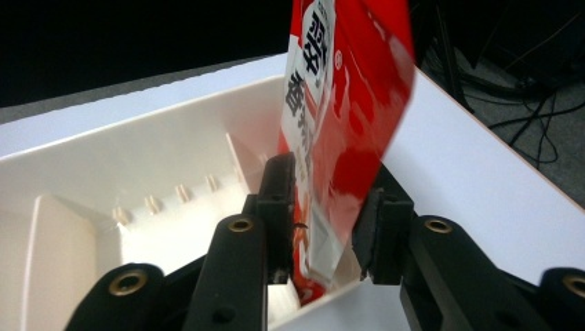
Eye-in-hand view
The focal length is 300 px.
What's the distance to the spot at <443, 204> from the camera position (cm)? Leave out the unit.

25.1

Determine whether the spot at <72, 159> is positioned farther from the camera than the spot at <17, 68>. Write 1 for yes and 0 for no.

0

Tell me: the spot at <73, 162> or the spot at <471, 151>, which is nearer the camera?

spot at <73, 162>

